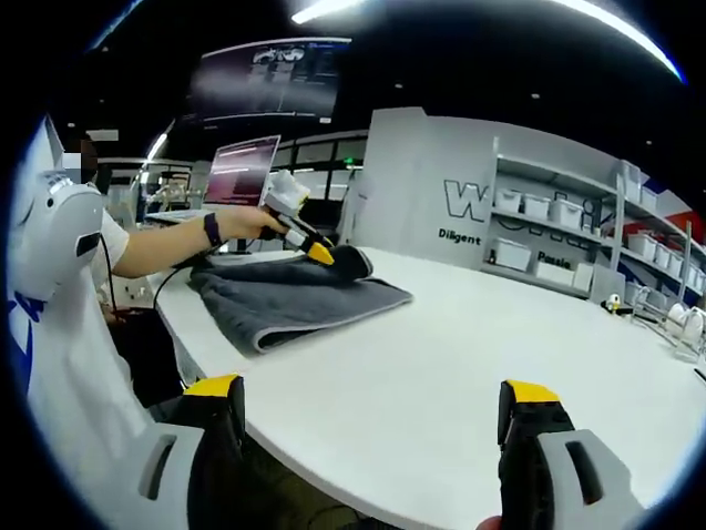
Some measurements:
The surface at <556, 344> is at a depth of 302 mm.
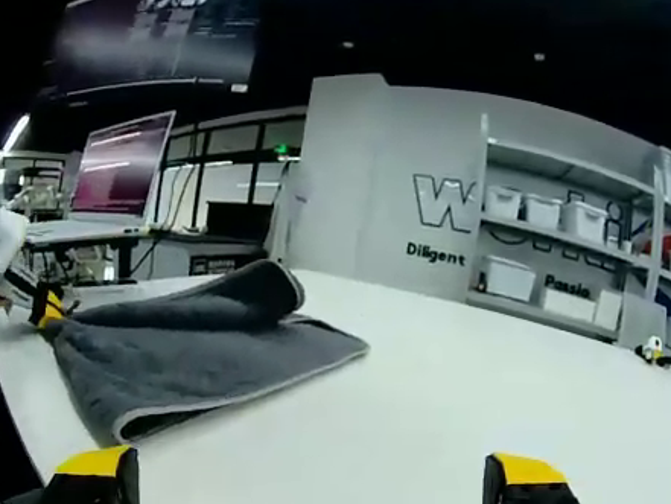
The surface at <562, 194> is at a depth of 2336 mm.
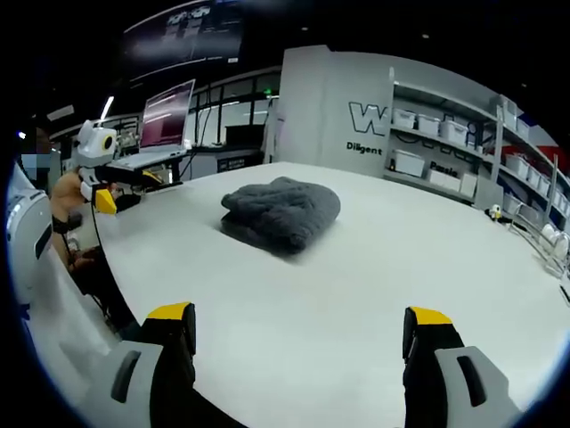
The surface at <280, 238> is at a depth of 272 mm.
